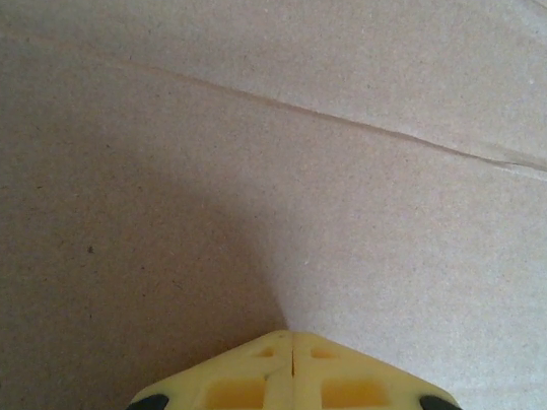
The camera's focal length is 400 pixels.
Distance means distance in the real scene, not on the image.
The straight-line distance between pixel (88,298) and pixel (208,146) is 3.9 cm.
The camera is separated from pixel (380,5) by 10.4 cm.
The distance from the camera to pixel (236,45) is 8.9 cm.
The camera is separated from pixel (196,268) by 8.8 cm.
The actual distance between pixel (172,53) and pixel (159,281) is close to 4.8 cm.
